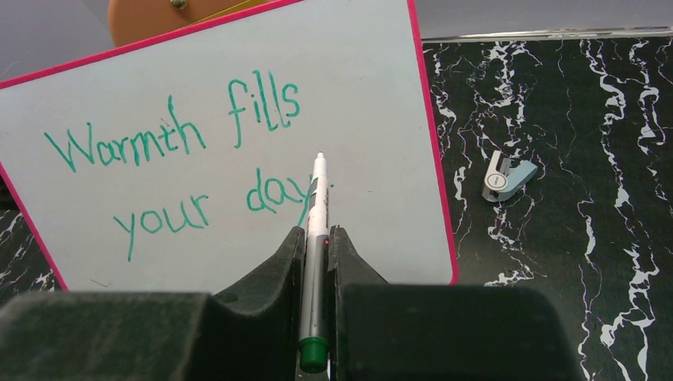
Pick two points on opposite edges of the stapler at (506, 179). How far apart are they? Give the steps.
True size ≈ 4.2 cm
Edges: (486, 173), (522, 185)
Size in pixels = √((522 - 486)² + (185 - 173)²) = 38 px
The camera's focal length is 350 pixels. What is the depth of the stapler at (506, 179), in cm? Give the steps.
Distance = focal length · true size / size in pixels = 350 · 4.2 / 38 = 38.7 cm
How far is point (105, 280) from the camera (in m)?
0.354
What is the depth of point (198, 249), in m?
0.343
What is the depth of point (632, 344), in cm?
31.0
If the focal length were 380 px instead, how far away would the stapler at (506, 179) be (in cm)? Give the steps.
Distance = focal length · true size / size in pixels = 380 · 4.2 / 38 = 42.0 cm
